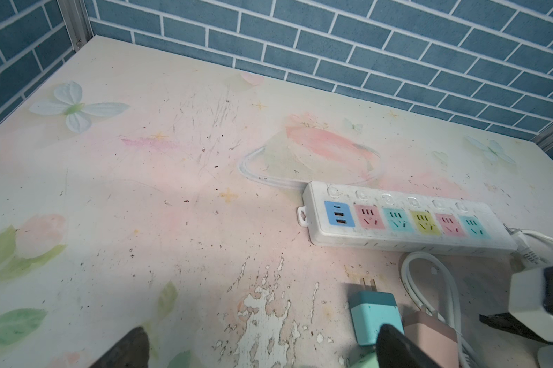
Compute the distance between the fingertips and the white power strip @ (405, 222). Estimated at 284 millimetres.
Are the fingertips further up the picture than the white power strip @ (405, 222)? No.
